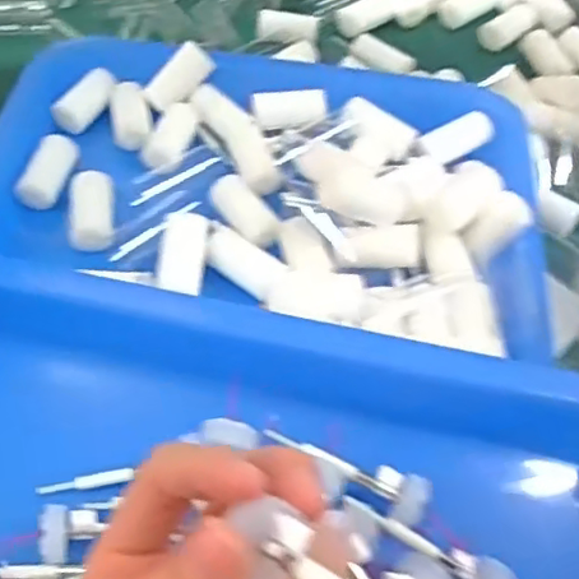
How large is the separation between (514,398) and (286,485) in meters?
0.15

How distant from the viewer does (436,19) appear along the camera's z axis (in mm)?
572

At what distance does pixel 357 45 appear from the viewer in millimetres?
517

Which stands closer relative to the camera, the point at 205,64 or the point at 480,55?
the point at 205,64

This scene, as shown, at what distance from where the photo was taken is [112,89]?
1.451ft

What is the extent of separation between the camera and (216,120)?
0.43 metres

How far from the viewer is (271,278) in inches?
14.08

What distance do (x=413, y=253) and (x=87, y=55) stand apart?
0.23 m

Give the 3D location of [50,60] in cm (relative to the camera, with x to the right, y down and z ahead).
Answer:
(-13.9, -13.3, 43.6)

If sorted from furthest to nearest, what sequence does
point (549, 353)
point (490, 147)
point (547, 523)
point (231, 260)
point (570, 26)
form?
1. point (570, 26)
2. point (490, 147)
3. point (231, 260)
4. point (549, 353)
5. point (547, 523)

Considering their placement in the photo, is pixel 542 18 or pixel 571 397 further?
pixel 542 18

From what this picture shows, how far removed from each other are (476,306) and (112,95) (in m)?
0.24

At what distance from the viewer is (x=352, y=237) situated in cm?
37.2

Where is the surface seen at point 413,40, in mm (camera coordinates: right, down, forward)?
(90, -181, 563)

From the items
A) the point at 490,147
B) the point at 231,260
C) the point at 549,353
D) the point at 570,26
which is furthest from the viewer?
the point at 570,26

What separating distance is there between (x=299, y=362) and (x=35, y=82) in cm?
24.7

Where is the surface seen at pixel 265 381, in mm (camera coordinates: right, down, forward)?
(-9, 36, 290)

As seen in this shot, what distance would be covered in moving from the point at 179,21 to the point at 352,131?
18.1 cm

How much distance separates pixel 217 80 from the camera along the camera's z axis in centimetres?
44.2

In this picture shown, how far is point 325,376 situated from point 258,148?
17.1 centimetres

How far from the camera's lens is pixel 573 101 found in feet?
1.62

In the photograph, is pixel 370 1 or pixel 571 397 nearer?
pixel 571 397

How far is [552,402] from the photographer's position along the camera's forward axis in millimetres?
289
